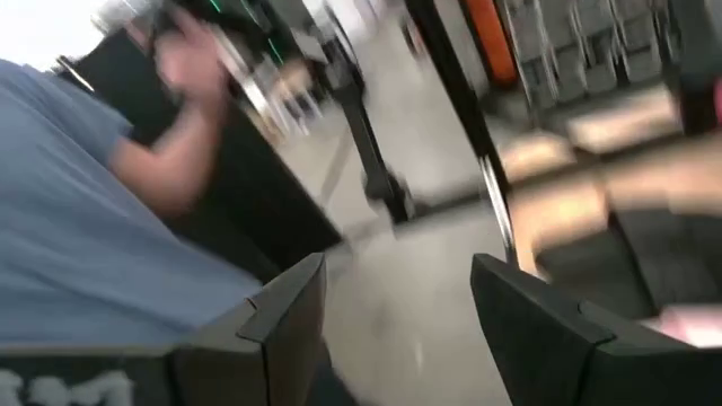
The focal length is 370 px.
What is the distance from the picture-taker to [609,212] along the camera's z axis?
1.945 feet

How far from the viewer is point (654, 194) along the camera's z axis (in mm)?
577

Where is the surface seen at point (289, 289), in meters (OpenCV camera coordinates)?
(-0.016, 0.018, 0.079)

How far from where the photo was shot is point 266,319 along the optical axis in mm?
65

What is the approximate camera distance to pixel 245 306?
2.78 inches

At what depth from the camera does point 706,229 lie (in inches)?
19.67

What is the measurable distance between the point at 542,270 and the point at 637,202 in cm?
19.0

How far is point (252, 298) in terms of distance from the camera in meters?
0.07

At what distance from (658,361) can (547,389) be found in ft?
0.09

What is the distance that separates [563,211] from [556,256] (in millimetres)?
97

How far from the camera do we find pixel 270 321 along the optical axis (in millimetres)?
64

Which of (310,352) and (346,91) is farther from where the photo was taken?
(346,91)

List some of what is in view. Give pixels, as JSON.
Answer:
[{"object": "blue sleeve", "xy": [90, 120]}]

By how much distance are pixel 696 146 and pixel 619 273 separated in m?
0.28

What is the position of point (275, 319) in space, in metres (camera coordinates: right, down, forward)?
(-0.016, 0.021, 0.065)

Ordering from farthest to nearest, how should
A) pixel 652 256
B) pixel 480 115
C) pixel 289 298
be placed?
pixel 480 115 → pixel 652 256 → pixel 289 298

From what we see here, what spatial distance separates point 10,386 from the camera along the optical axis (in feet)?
0.12

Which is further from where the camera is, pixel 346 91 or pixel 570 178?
pixel 346 91
